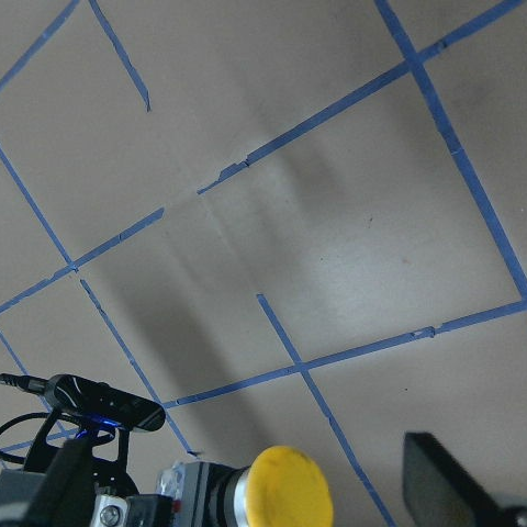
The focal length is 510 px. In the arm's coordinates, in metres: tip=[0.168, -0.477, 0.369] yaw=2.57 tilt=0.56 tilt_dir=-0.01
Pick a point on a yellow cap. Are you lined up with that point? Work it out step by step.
Yellow cap: pixel (287, 493)
Spot straight below the gripper: (409, 190)
Error right in the picture ≈ 0.001 m
Error up in the picture ≈ -0.055 m
Picture right, in the arm's axes = (cos(yaw), sin(yaw)) = (cos(2.57), sin(2.57)) = (-0.841, 0.541)
Picture up, in the arm's axes = (-sin(yaw), cos(yaw)) = (-0.541, -0.841)
Move = error right · picture right + error up · picture up = 0.001 · (-0.841, 0.541) + (-0.055) · (-0.541, -0.841) = (0.029, 0.047) m
New position = tip + move = (0.168, -0.477) + (0.029, 0.047) = (0.197, -0.430) m
Distance to move = √(0.029² + 0.047²) = 0.055 m
Lined up (within 0.02 m)? 0.055 ≥ 0.02, so no
